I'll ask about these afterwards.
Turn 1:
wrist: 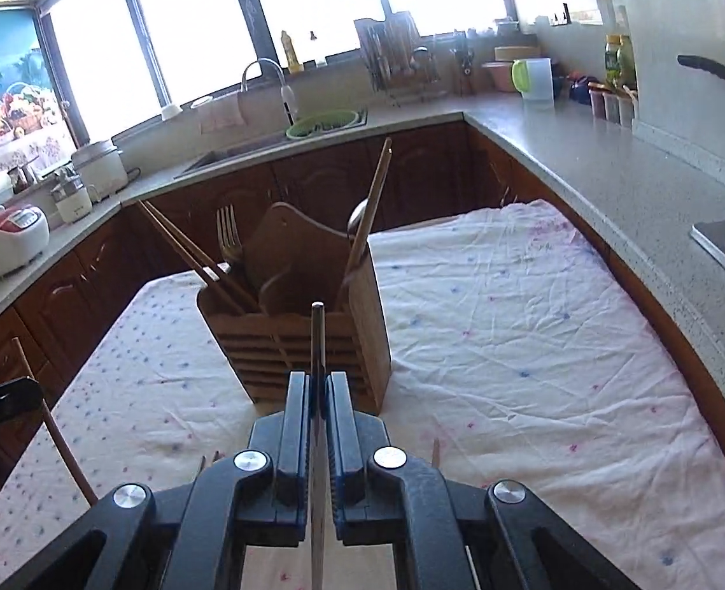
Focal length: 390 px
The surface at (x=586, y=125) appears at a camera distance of 82.3 centimetres.
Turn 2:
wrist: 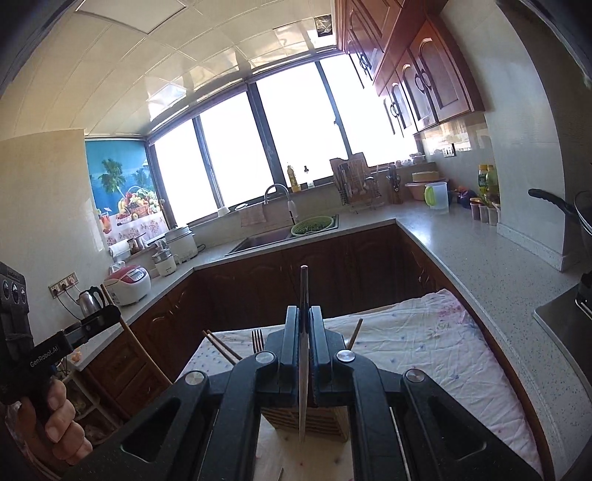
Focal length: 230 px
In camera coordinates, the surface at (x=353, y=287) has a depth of 141.7 centimetres.
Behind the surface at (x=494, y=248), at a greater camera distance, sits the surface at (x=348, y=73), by 99.1 centimetres.
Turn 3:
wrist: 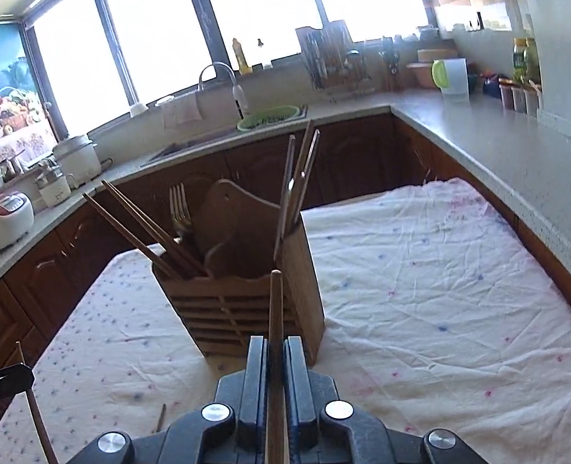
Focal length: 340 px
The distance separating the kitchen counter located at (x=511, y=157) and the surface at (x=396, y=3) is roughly 148.6 centimetres.
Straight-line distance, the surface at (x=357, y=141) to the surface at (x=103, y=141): 165.6 centimetres.
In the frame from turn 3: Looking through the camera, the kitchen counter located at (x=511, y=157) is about 52.8 centimetres away.
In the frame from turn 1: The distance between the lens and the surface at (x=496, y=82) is 144.6 centimetres.
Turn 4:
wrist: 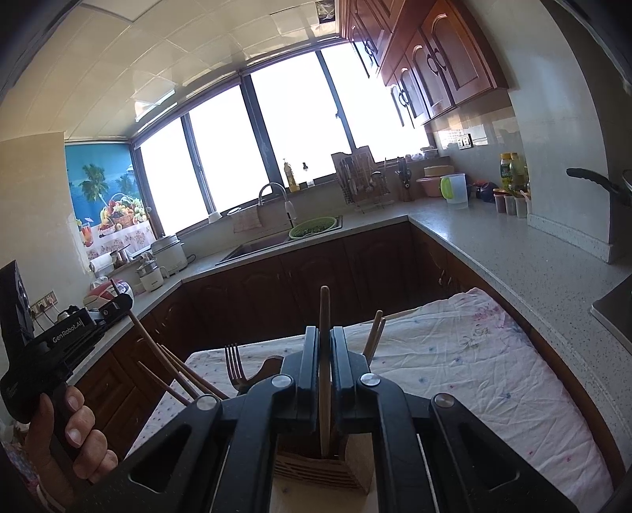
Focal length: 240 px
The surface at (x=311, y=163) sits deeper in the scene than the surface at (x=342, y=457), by 163.0 centimetres.
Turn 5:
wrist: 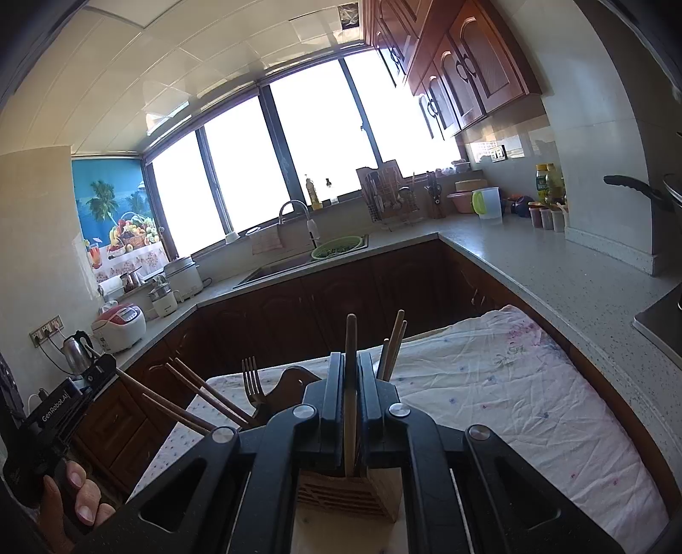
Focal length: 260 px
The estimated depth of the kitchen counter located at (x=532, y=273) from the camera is 49.8 centimetres.
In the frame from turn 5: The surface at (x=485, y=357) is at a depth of 40.1 centimetres.
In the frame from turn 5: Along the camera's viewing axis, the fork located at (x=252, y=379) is 25.9 centimetres out.
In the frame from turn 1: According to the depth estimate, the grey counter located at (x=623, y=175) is 53.6 centimetres from the camera.
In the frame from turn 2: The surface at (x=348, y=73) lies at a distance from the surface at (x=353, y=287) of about 184.5 centimetres.
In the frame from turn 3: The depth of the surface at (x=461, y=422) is 22.3 centimetres.
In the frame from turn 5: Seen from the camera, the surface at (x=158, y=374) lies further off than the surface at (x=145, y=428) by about 20.2 centimetres.
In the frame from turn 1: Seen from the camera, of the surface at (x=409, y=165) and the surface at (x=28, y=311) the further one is the surface at (x=409, y=165).
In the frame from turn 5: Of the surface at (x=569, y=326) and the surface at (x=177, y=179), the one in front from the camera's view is the surface at (x=569, y=326).
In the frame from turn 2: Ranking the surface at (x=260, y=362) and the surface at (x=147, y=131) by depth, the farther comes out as the surface at (x=147, y=131).
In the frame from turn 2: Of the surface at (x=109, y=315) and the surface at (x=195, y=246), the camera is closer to the surface at (x=109, y=315).
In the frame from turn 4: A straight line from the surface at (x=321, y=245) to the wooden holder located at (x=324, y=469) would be 113.7 centimetres long.
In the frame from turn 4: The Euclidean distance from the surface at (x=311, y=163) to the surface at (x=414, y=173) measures 79.6 centimetres.
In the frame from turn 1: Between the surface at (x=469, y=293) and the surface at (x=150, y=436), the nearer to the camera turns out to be the surface at (x=150, y=436).
